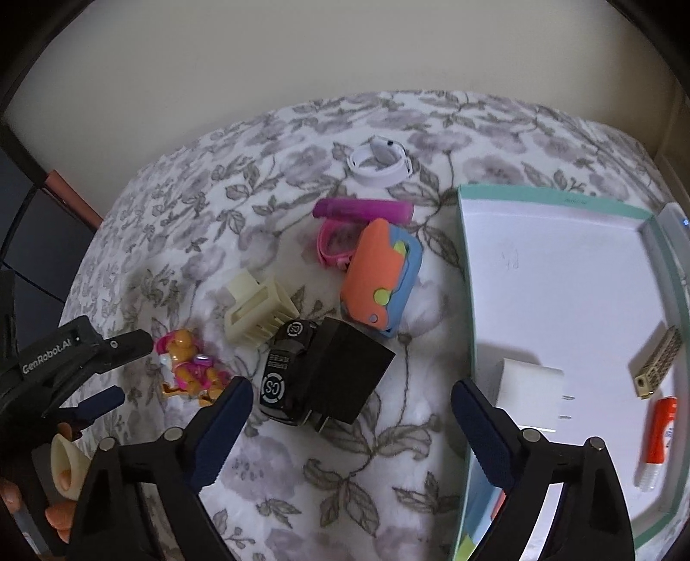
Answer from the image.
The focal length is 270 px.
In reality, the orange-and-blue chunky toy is 44 mm wide.
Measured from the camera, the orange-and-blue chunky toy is 166 mm away.
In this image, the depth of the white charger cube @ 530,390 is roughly 112 mm.
